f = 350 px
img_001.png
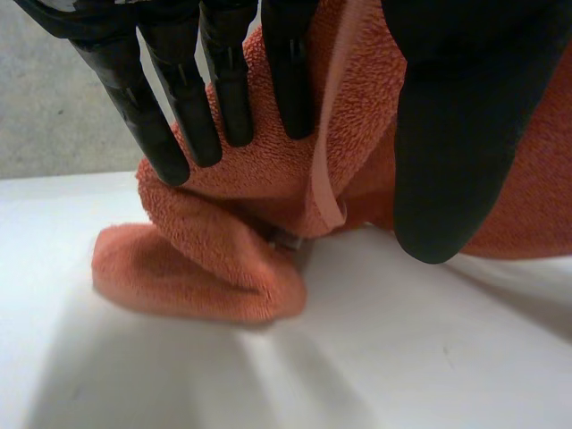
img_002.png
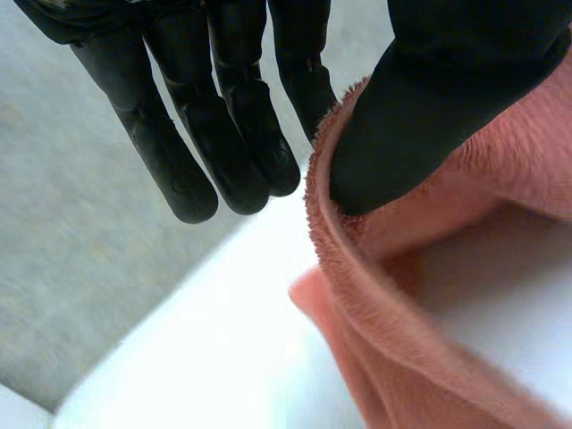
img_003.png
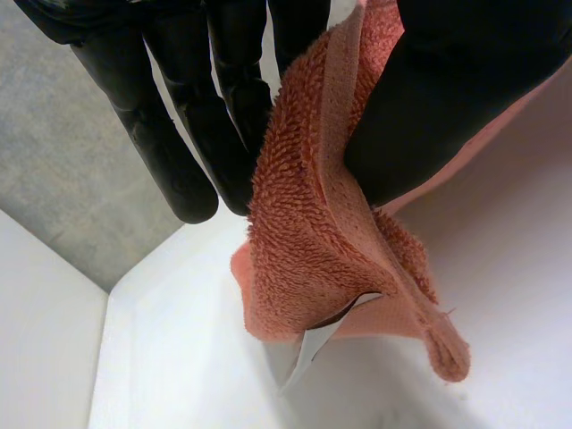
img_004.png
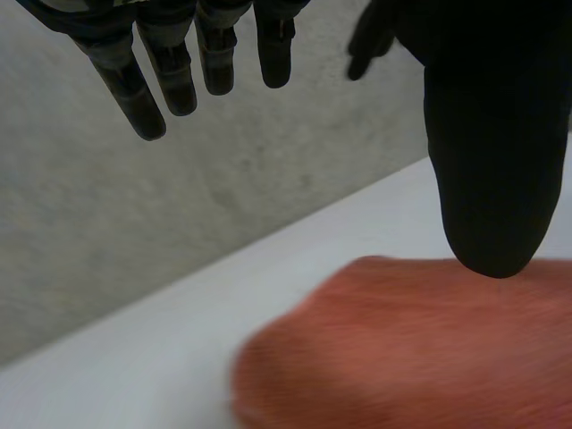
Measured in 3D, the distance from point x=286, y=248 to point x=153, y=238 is 234 millimeters.
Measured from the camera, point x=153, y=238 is 613 millimeters away.
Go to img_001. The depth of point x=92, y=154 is 581 millimeters.
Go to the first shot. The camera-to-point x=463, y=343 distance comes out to 221 millimeters.
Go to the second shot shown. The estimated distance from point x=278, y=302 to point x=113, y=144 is 415 millimeters.
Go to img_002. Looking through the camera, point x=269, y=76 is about 735 millimeters away.
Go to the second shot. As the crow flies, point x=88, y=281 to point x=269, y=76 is 534 millimeters.
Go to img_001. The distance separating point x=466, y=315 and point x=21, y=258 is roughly 338 millimeters.
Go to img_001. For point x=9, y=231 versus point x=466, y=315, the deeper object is point x=9, y=231.
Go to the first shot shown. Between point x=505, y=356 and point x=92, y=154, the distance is 618 millimeters.
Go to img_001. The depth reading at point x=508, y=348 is 223 millimeters.
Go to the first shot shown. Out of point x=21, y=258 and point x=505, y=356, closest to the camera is point x=505, y=356.
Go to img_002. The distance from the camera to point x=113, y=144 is 622 millimeters.
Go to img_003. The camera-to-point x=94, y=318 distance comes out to 568 millimeters.
